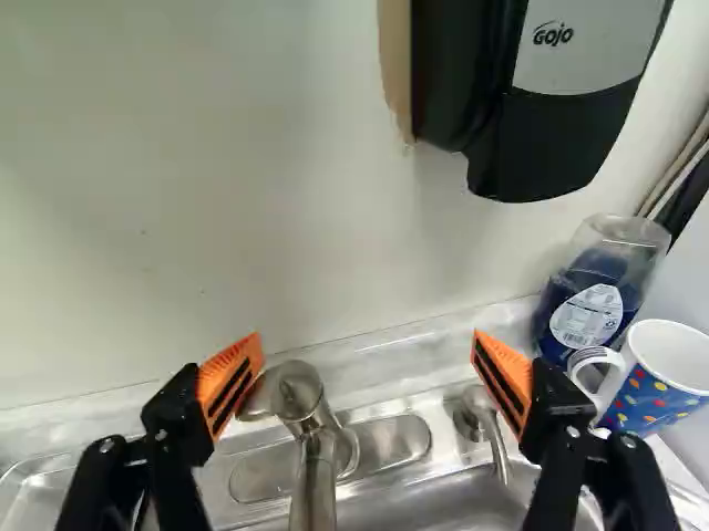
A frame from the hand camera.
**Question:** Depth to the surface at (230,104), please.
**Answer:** 19.2 cm

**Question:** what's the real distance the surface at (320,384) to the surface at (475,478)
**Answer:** 24.4 cm

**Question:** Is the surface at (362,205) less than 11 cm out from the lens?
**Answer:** no

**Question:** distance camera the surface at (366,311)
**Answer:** 35.4 cm

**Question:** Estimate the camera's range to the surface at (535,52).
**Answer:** 12.2 cm

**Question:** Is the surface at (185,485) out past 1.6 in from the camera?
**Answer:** yes

